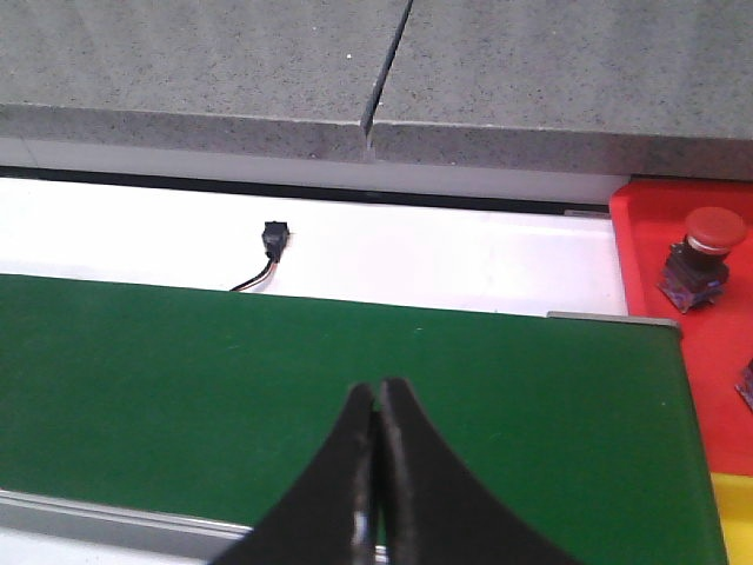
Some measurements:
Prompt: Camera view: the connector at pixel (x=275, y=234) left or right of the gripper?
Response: Left for the connector at pixel (x=275, y=234).

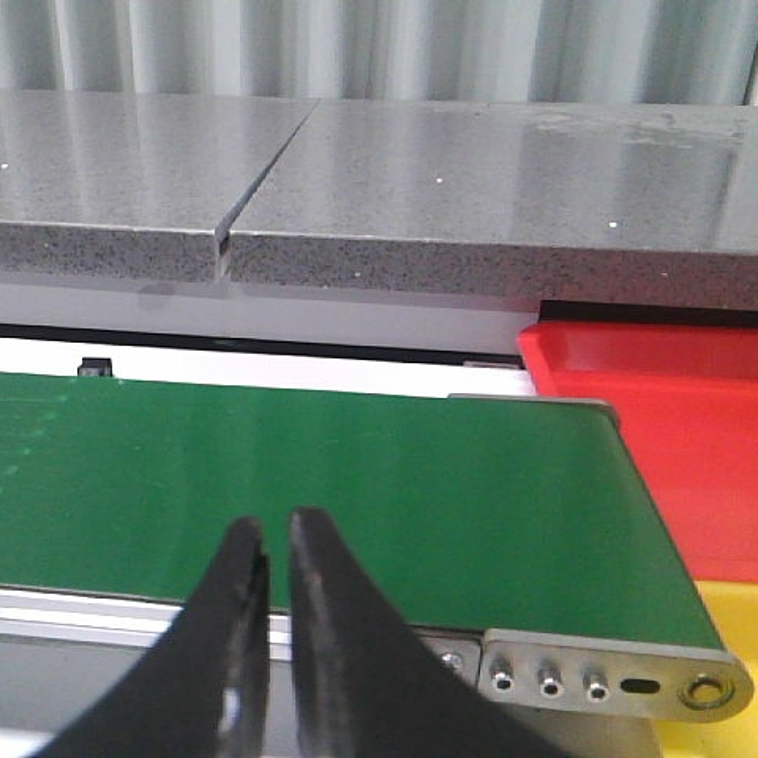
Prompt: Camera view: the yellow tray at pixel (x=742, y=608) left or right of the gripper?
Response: Right for the yellow tray at pixel (x=742, y=608).

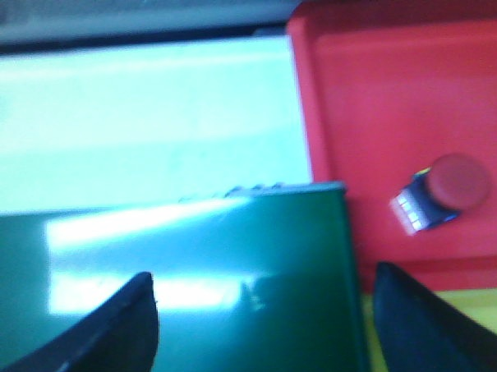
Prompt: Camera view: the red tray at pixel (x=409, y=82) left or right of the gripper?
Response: Right for the red tray at pixel (x=409, y=82).

